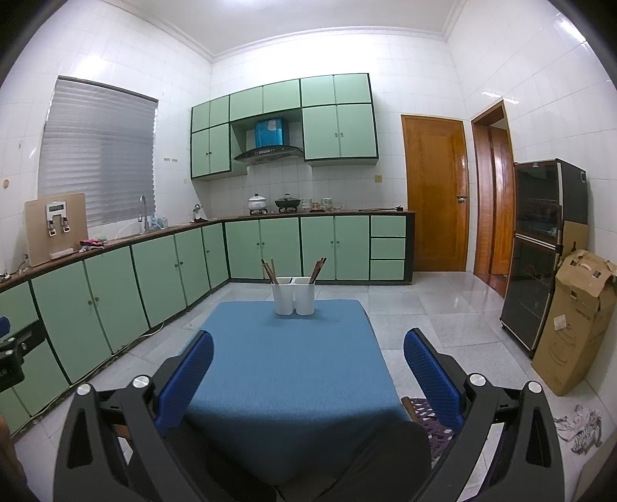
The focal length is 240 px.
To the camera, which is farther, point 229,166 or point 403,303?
point 229,166

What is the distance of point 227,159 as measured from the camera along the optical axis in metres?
2.57

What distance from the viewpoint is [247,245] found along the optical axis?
268.4 cm

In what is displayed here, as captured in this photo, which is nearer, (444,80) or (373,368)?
(373,368)

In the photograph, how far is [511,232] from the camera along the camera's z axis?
2260 millimetres

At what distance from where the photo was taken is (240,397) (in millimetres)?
452

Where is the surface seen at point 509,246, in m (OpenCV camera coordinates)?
(2.698, -0.223, 2.320)

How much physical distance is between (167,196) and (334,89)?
227.0 centimetres

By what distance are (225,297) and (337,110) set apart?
2340 mm

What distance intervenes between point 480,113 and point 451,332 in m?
2.62

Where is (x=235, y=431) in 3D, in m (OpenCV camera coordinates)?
(-0.160, 0.367, 0.404)

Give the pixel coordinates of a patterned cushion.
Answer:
[432,421]

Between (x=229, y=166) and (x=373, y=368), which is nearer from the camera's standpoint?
(x=373, y=368)

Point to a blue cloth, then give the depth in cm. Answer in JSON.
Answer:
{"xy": [285, 367], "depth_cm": 56.1}

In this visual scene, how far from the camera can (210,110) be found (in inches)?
95.48

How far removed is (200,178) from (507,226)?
162.81 inches

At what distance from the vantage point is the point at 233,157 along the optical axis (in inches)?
102.98

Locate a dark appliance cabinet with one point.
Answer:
[540,251]

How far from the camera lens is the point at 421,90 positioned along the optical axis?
2230mm

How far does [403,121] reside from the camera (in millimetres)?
2422

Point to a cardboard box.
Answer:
(575, 324)
